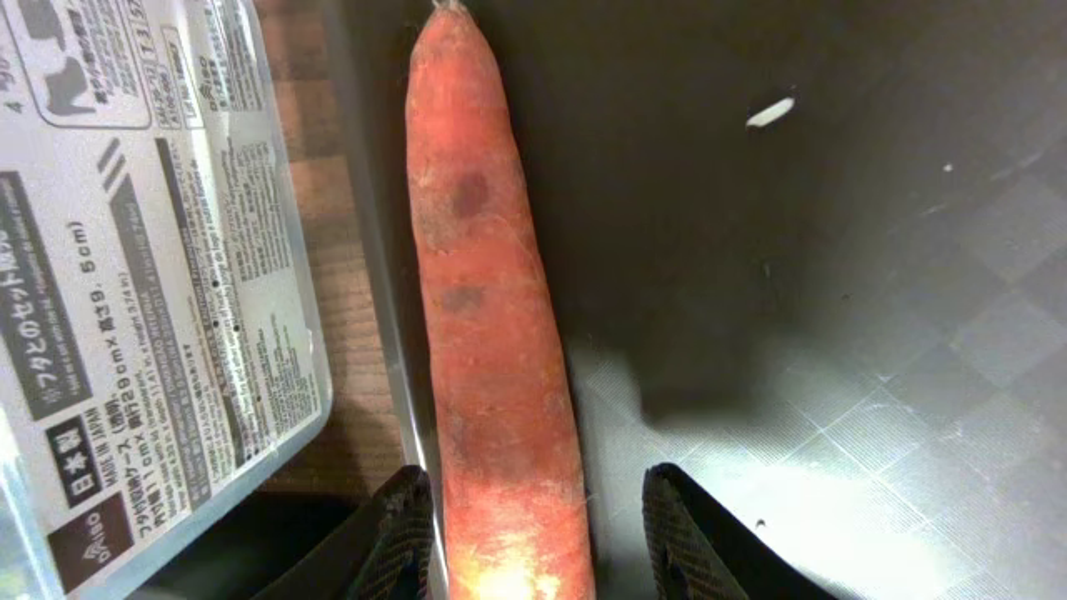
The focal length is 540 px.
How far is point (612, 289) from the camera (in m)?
0.102
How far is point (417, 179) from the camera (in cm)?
9.2
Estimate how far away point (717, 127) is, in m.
0.089
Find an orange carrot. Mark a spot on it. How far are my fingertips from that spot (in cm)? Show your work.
Where the fingertips would meet: pixel (532, 492), depth ~ 9.5 cm
Orange carrot: pixel (517, 525), depth ~ 9.5 cm
Ahead = object depth - fingertip depth = 9.5 - 9.5 = 0.0 cm
Right of the fingertips ~ -0.3 cm
Down from the fingertips ~ 0.6 cm
Distance = sqrt(ahead**2 + right**2 + down**2) = sqrt(0.0**2 + (-0.3)**2 + 0.6**2) = 0.7 cm
